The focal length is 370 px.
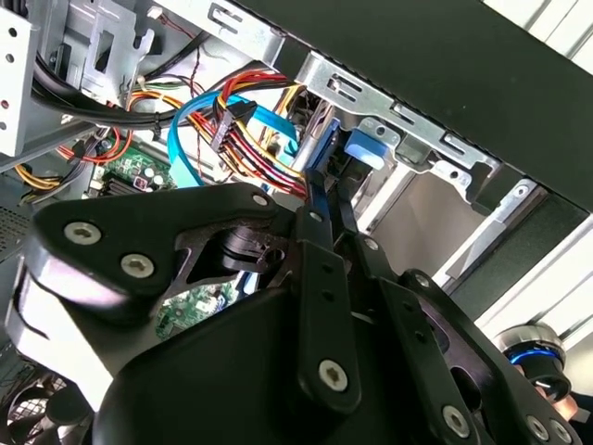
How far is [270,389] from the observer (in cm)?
6.6

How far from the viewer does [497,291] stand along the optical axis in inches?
6.21

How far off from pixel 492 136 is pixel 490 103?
12mm

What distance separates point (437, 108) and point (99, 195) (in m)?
0.295

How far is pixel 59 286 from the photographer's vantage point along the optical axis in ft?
0.216

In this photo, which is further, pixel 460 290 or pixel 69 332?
pixel 460 290

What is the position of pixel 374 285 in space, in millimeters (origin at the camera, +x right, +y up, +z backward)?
(22, -18, -103)

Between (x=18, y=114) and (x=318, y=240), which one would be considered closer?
(x=318, y=240)

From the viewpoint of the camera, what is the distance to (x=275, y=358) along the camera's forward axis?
0.072 metres

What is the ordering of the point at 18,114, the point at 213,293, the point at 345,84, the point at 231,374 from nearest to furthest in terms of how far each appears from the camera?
the point at 231,374
the point at 345,84
the point at 18,114
the point at 213,293

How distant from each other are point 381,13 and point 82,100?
0.189 meters

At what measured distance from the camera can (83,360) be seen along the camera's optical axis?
2.58 inches

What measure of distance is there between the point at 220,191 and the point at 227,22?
0.203 ft

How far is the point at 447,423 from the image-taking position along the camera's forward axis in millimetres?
65

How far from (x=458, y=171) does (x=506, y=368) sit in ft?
0.272

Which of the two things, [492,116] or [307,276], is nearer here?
[307,276]

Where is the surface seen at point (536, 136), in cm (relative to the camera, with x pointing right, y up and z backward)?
(8.5, 2.9, -12.7)

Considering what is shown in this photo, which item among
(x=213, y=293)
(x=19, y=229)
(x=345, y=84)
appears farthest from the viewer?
(x=213, y=293)

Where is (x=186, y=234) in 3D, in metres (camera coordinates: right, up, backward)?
(-0.025, -0.003, -0.086)

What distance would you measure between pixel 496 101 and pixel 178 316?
375 mm

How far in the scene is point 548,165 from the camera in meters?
0.131

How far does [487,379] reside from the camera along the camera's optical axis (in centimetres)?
9.2

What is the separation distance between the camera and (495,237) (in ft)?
0.495
